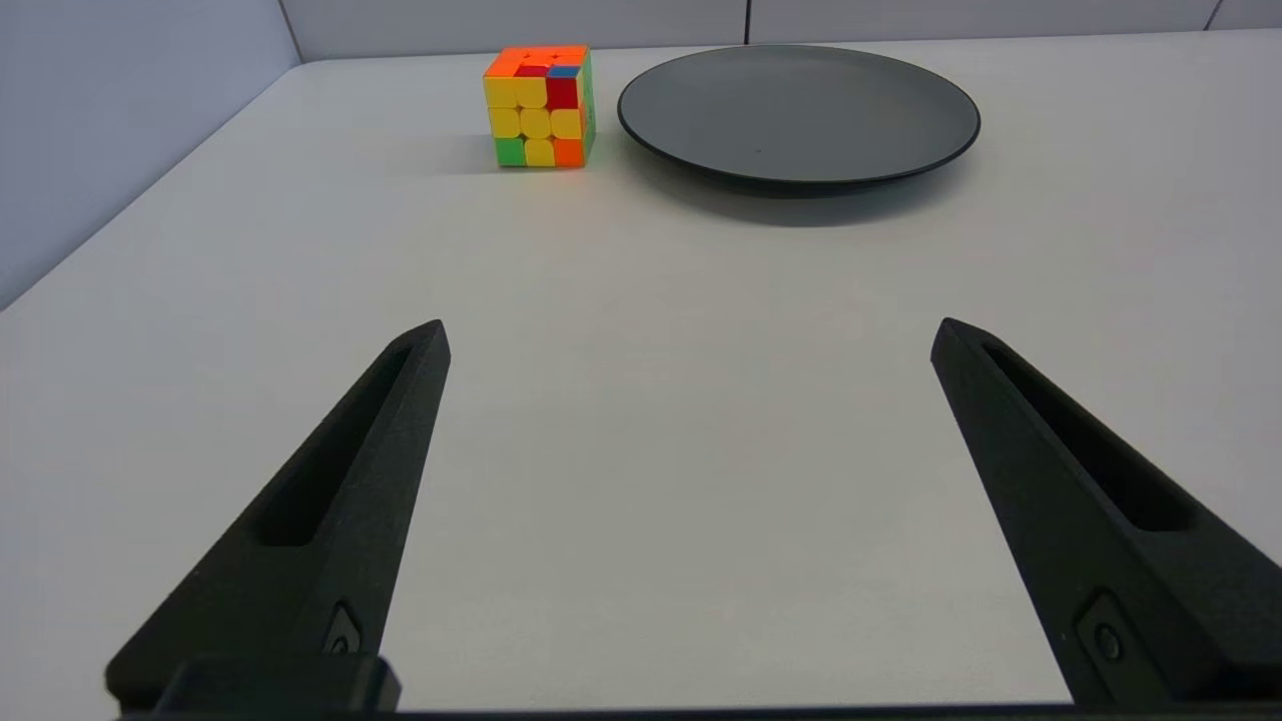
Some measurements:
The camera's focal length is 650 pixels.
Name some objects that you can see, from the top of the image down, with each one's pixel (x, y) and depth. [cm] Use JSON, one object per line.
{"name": "rubik's cube", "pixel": [540, 99], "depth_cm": 37.8}
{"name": "gray plate", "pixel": [784, 115], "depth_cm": 43.8}

